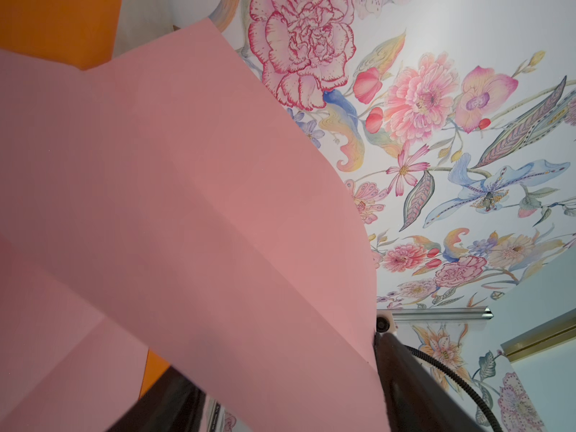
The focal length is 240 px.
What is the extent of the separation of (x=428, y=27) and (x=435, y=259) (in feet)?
1.789

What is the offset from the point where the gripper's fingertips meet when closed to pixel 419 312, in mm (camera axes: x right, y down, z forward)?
(482, 281, 779)

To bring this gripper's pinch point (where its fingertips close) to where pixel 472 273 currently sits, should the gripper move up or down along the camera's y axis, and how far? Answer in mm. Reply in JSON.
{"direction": "down", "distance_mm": 112}

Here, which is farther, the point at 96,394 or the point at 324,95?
the point at 324,95

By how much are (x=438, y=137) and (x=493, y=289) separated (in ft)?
2.286

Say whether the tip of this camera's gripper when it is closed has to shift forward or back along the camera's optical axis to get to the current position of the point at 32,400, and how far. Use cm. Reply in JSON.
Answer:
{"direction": "forward", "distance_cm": 2.9}

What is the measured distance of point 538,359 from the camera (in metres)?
1.634

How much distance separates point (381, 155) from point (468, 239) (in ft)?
1.241

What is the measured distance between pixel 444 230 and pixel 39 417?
2.167ft

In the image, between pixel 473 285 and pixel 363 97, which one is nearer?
pixel 363 97

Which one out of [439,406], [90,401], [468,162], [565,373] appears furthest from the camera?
[565,373]

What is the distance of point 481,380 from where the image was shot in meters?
0.765

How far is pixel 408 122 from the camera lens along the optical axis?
1.198 ft

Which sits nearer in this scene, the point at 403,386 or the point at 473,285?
the point at 403,386

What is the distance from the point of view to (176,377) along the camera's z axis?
0.073 meters

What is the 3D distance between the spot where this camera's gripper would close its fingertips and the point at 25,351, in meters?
0.130

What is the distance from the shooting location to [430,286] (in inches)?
29.81

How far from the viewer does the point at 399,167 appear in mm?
425

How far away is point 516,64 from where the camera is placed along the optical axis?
310 millimetres

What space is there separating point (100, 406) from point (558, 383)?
247.9 centimetres

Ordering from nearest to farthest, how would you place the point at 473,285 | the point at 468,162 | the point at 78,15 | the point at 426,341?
the point at 78,15 < the point at 468,162 < the point at 473,285 < the point at 426,341

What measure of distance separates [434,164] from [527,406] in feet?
2.771

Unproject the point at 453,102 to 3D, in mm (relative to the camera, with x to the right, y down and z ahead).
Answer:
(245, -157, 345)

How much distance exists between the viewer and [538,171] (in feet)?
1.451

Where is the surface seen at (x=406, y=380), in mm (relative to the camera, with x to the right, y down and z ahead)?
(36, 46, 72)

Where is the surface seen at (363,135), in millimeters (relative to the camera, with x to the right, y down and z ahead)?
(121, -120, 379)

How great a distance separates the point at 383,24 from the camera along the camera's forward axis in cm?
27.8
